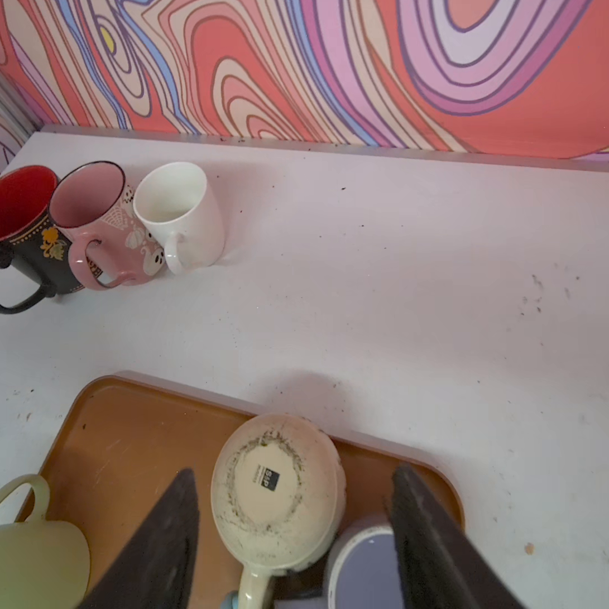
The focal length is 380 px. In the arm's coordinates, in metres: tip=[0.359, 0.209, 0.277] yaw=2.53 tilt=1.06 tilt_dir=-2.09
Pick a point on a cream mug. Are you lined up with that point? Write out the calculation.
Cream mug: pixel (278, 491)
Spot straight below the gripper: (336, 524)
Error right in the image ≈ -0.039 m
Error up in the image ≈ 0.017 m
Image right, in the arm's axes = (cos(yaw), sin(yaw)) = (cos(2.53), sin(2.53)) = (-0.819, 0.574)
Image up, in the arm's axes = (-sin(yaw), cos(yaw)) = (-0.574, -0.819)
Move = error right × image right + error up × image up = -0.039 × (-0.819, 0.574) + 0.017 × (-0.574, -0.819) = (0.022, -0.036) m
Goal = tip + move = (0.359, 0.209) + (0.022, -0.036) = (0.381, 0.173) m
Length of the move = √(0.022² + (-0.036)²) = 0.042 m
Lined up (within 0.02 m)? 0.042 ≥ 0.02, so no
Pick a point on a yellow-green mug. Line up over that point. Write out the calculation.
Yellow-green mug: pixel (17, 565)
Spot straight below the gripper: (336, 524)
Error right in the image ≈ -0.236 m
Error up in the image ≈ -0.026 m
Image right, in the arm's axes = (cos(yaw), sin(yaw)) = (cos(2.53), sin(2.53)) = (-0.819, 0.574)
Image up, in the arm's axes = (-sin(yaw), cos(yaw)) = (-0.574, -0.819)
Move = error right × image right + error up × image up = -0.236 × (-0.819, 0.574) + (-0.026) × (-0.574, -0.819) = (0.208, -0.114) m
Goal = tip + move = (0.359, 0.209) + (0.208, -0.114) = (0.567, 0.095) m
Length of the move = √(0.208² + (-0.114)²) = 0.237 m
Lined up before moving (within 0.02 m)? 0.237 ≥ 0.02, so no
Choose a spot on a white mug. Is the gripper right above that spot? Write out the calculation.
White mug: pixel (173, 202)
Spot straight below the gripper: (336, 524)
Error right in the image ≈ -0.170 m
Error up in the image ≈ 0.290 m
Image right, in the arm's axes = (cos(yaw), sin(yaw)) = (cos(2.53), sin(2.53)) = (-0.819, 0.574)
Image up, in the arm's axes = (-sin(yaw), cos(yaw)) = (-0.574, -0.819)
Move = error right × image right + error up × image up = -0.170 × (-0.819, 0.574) + 0.290 × (-0.574, -0.819) = (-0.027, -0.335) m
Goal = tip + move = (0.359, 0.209) + (-0.027, -0.335) = (0.332, -0.126) m
Length of the move = √((-0.027)² + (-0.335)²) = 0.336 m
Lined up (within 0.02 m)? 0.336 ≥ 0.02, so no
